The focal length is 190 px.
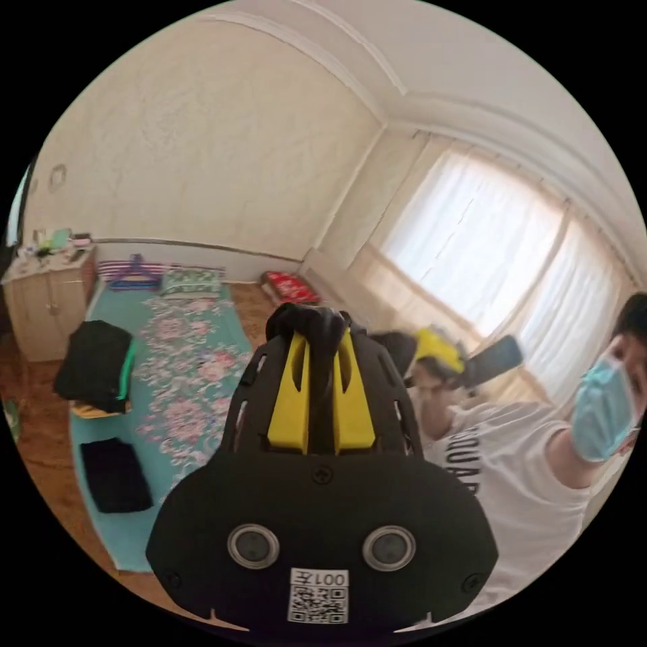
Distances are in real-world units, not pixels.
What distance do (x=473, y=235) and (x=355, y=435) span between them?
1562mm

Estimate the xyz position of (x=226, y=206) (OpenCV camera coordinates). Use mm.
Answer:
(-749, -921, 1128)

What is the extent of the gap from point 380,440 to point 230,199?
1.62 m

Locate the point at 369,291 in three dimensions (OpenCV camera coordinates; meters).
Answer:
(0.359, -0.328, 1.565)

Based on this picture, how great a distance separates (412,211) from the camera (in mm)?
1272

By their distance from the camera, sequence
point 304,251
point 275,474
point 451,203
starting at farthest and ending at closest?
point 304,251 > point 451,203 > point 275,474

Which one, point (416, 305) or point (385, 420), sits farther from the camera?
point (416, 305)

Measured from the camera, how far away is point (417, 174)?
1.18 m

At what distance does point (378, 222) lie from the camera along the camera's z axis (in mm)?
1481

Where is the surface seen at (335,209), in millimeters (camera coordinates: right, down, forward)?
(92, -1258, 1751)

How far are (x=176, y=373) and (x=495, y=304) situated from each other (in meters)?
1.86

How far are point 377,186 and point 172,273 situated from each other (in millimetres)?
1870

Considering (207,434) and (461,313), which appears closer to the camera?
(207,434)

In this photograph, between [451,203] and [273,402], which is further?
[451,203]

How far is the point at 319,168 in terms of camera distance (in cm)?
131.0

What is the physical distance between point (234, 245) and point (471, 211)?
1.88 meters

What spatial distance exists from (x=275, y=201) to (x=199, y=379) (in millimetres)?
1431

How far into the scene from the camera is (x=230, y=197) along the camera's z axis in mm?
1093

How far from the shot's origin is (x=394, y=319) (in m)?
1.43

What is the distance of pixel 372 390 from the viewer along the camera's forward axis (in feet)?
0.26

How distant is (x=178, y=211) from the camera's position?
36.20 inches

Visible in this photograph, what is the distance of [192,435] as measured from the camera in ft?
1.75

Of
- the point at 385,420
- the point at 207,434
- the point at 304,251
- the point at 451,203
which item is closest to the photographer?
the point at 385,420
